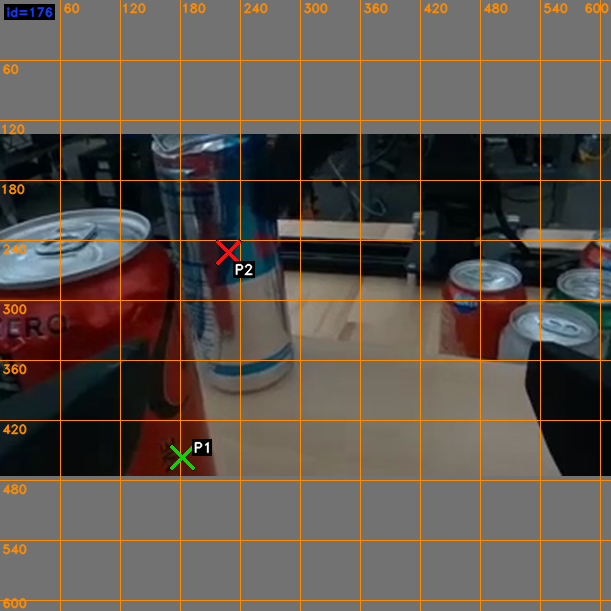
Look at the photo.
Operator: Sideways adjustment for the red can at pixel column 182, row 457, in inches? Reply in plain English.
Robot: From here, 1.9 in left.
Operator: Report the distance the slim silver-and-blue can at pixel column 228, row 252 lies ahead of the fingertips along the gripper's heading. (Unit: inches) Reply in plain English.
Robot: 5.6 in more.
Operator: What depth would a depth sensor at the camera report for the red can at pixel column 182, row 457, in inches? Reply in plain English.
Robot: The red can at pixel column 182, row 457 sits about 7.2 in away.
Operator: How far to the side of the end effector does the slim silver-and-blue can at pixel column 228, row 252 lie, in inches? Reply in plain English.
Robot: Approximately 1.6 in left.
